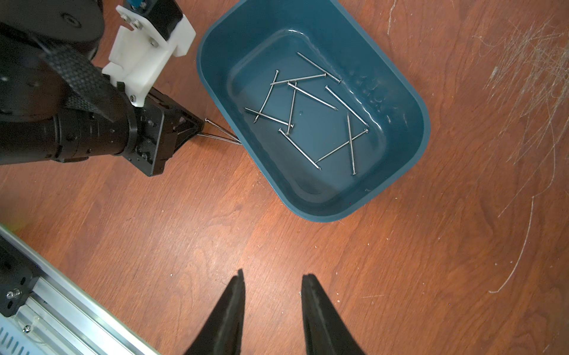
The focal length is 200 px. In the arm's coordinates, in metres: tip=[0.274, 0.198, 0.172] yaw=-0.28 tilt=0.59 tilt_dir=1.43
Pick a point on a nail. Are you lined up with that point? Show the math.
Nail: pixel (289, 84)
Where the gripper would land: (288, 233)
Offset right in the picture ≈ 0.001 m
Offset up in the picture ≈ 0.184 m
Picture right, in the arm's axes = (cos(yaw), sin(yaw)) = (cos(-0.28), sin(-0.28)) = (0.961, -0.276)
Picture up, in the arm's axes = (-sin(yaw), cos(yaw)) = (0.276, 0.961)
Move = offset right × picture right + offset up × picture up = 0.001 × (0.961, -0.276) + 0.184 × (0.276, 0.961) = (0.052, 0.177) m
Target = tip + move = (0.274, 0.198) + (0.052, 0.177) = (0.326, 0.375) m
Distance to move = √(0.052² + 0.177²) = 0.184 m
Lined up (within 0.02 m)? 0.184 ≥ 0.02, so no
